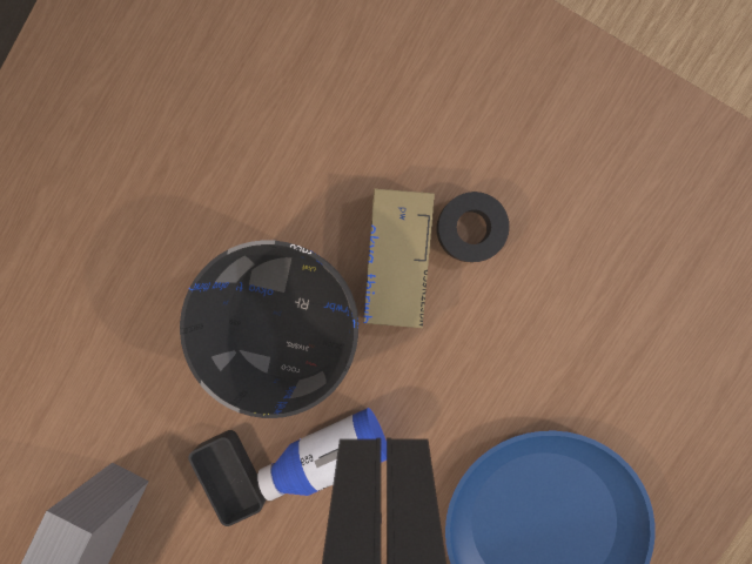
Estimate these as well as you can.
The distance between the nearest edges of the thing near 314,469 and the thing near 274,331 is 4 centimetres.
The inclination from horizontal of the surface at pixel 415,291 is 0°.
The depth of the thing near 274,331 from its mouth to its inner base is 7 centimetres.
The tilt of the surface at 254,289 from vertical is 90°.
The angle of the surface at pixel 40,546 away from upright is 90°.
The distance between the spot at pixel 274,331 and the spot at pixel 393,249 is 14 centimetres.
